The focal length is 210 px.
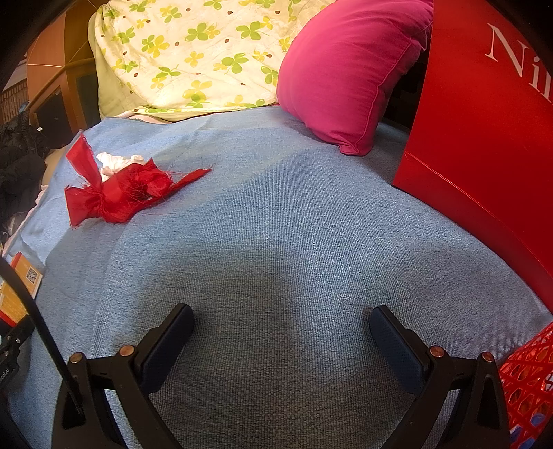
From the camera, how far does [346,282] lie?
0.119 m

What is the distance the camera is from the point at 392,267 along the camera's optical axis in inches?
4.93

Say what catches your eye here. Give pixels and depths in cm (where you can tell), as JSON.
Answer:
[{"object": "pink pillow", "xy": [345, 69], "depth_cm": 18.5}, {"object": "red mesh basket", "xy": [528, 383]}, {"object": "red paper bag", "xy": [483, 138]}, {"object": "ribbon bow", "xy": [121, 193], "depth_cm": 14.8}, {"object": "tissue", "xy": [118, 161], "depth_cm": 18.8}]

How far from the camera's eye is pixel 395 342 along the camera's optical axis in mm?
74

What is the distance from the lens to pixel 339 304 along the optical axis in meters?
0.110

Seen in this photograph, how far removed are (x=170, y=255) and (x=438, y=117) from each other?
22.9 cm

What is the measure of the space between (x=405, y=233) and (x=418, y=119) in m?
0.098

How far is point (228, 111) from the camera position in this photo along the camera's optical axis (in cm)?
52.7

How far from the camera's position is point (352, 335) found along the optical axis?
98 millimetres

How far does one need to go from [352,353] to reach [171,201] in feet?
0.594

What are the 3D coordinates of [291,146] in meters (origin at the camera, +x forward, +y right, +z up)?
(0.241, 0.014, 0.118)

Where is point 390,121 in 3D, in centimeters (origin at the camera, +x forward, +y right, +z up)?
(38.4, 25.7, 28.4)

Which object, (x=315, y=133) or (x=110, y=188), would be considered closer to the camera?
(x=110, y=188)

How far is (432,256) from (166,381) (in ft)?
0.617

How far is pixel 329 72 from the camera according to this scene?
0.203 metres

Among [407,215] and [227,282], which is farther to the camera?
[407,215]

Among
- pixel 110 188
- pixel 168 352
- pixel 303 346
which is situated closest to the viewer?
pixel 168 352

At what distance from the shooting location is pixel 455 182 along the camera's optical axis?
0.127 m
